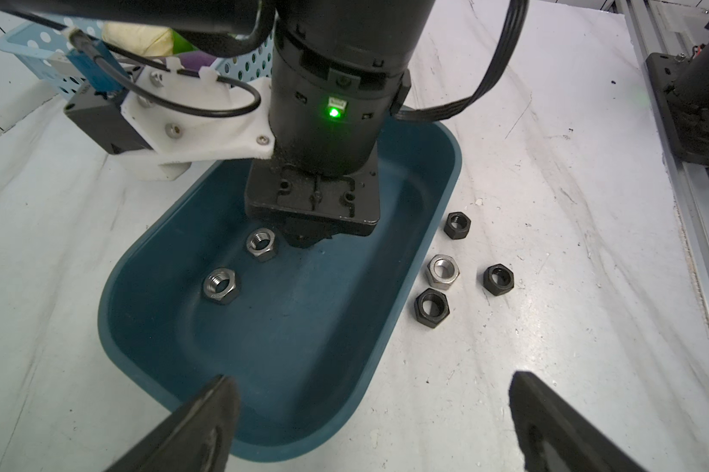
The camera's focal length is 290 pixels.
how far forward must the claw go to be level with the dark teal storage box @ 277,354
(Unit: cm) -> 7.9 centimeters.
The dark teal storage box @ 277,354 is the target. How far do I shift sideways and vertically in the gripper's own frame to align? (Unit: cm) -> Left: 5.8 centimeters, then down: 8.2 centimeters.
